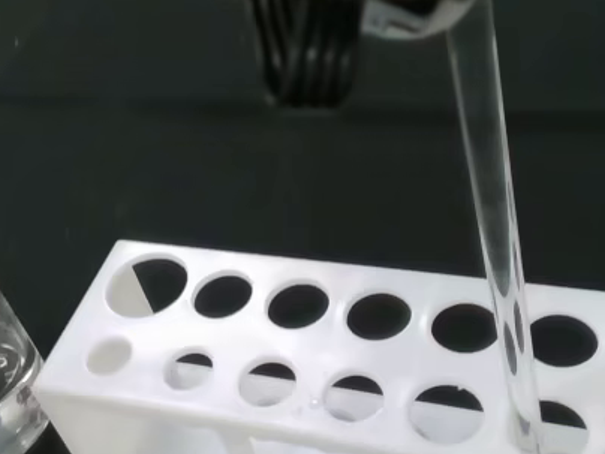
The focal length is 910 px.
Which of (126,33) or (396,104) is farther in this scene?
(126,33)

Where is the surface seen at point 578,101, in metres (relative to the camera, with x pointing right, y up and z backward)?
(0.149, 0.069, -0.503)

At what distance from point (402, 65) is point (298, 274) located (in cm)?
26.4

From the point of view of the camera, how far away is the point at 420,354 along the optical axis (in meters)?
0.294

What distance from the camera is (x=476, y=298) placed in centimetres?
30.7

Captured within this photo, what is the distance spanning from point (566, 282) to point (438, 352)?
0.146 meters

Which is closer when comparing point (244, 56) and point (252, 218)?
point (252, 218)

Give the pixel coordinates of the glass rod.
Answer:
(493, 227)

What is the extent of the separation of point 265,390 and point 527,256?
5.56 inches

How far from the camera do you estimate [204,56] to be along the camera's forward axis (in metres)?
0.604

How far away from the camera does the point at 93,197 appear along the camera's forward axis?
520 millimetres

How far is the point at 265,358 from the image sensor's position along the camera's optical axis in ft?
1.000

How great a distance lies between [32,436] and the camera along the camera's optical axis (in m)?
0.402

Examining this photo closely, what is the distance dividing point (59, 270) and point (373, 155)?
18.1cm

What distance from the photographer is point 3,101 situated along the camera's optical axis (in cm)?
60.9

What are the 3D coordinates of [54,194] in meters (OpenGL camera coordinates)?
(-0.145, 0.019, -0.529)

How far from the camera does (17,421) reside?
0.392m

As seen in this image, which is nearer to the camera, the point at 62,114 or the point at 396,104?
the point at 396,104
